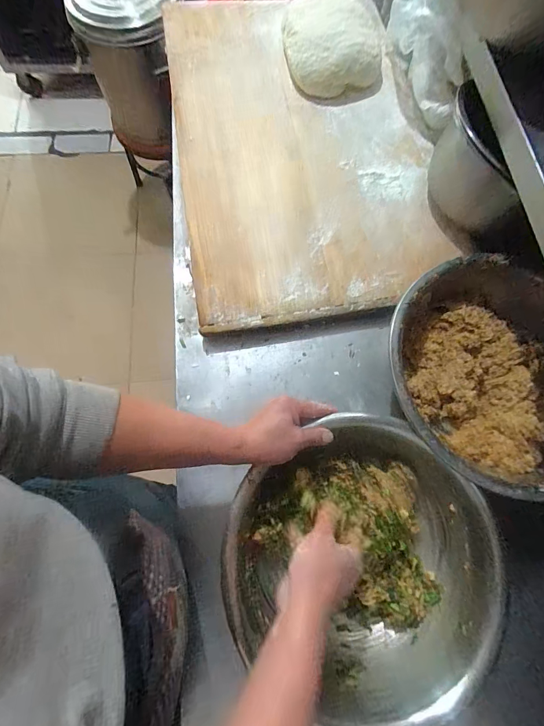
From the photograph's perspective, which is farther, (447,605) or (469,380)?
(469,380)

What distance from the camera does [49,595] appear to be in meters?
0.23

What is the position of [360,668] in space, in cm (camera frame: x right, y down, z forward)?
(11.7, 39.7, 47.3)

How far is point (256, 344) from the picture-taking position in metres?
0.64

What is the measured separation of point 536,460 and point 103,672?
598mm

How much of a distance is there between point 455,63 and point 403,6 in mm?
187

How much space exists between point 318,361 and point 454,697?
46.1 cm

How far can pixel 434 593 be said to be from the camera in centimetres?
50.8

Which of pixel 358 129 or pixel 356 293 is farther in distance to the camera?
pixel 358 129

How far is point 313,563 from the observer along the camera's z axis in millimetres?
375

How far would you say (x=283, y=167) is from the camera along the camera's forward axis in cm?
75.2

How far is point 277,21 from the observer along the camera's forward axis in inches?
32.48

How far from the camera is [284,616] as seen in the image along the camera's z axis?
0.35 meters

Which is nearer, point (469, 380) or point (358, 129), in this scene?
point (469, 380)

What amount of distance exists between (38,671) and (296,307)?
20.65 inches

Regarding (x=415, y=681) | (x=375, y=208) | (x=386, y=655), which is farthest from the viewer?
(x=375, y=208)

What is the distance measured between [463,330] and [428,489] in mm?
278

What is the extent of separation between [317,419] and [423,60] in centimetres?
78.1

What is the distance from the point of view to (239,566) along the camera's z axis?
488 mm

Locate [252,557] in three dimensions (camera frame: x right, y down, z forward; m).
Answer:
(-0.025, 0.263, 0.493)

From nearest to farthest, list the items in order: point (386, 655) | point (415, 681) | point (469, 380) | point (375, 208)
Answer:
1. point (415, 681)
2. point (386, 655)
3. point (469, 380)
4. point (375, 208)

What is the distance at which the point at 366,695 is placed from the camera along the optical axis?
1.441 feet

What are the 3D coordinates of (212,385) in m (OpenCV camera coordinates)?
(-0.102, 0.036, 0.617)
